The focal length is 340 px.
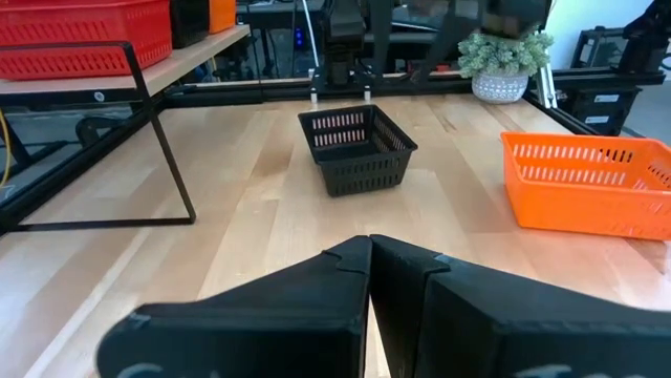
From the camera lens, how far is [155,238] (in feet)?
1.129

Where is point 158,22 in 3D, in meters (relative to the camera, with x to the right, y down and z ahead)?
(-0.182, -0.173, 0.341)

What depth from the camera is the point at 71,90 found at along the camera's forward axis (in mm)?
277

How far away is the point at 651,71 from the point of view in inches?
26.33

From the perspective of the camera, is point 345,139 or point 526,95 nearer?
point 345,139

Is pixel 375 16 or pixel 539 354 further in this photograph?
pixel 375 16

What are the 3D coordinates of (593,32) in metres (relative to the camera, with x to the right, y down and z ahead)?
(2.084, -1.313, 2.738)

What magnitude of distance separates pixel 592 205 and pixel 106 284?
43.9 centimetres

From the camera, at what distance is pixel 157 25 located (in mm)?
339

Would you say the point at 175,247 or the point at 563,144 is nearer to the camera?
the point at 175,247

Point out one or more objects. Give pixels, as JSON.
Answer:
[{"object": "loose black basket", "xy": [356, 148]}]

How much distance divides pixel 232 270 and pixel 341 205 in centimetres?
13.6

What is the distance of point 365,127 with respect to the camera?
0.481 metres

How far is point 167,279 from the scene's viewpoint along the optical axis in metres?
0.295

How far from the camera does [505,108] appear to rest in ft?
1.998

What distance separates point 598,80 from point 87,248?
88.4cm

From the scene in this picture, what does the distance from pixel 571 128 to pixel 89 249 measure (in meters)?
0.665

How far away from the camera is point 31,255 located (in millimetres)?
332
